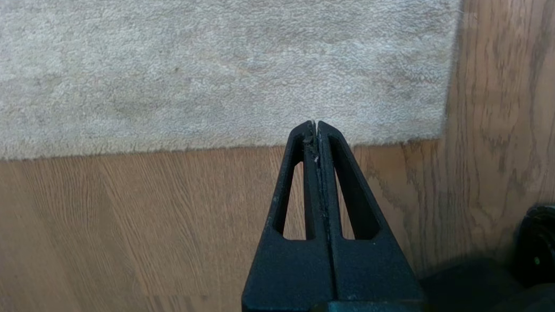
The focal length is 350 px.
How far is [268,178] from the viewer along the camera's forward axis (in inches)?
19.86

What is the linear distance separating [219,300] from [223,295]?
0.014m

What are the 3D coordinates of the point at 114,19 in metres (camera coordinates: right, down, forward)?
(-0.195, -0.164, 0.419)

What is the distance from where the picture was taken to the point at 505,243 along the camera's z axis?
0.521 meters

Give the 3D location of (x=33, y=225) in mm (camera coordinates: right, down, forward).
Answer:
(-403, 114, 584)

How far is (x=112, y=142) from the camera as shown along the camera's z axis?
1.613ft

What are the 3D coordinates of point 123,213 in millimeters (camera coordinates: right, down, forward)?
(-241, 90, 553)

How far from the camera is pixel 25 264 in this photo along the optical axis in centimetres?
62.1

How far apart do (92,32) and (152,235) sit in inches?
12.29

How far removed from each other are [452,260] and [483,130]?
21.8 cm

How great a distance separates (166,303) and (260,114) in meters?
0.397

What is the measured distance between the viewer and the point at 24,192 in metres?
0.558

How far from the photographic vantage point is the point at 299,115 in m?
0.449

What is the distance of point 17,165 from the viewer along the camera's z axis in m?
0.537

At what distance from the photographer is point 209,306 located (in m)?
0.615

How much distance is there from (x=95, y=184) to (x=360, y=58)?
0.427m

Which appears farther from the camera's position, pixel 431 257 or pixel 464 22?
pixel 431 257

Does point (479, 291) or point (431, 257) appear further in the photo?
point (431, 257)

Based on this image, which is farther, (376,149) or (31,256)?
(31,256)

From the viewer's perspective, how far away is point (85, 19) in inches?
16.61

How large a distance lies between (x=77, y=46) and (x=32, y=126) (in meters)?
0.145
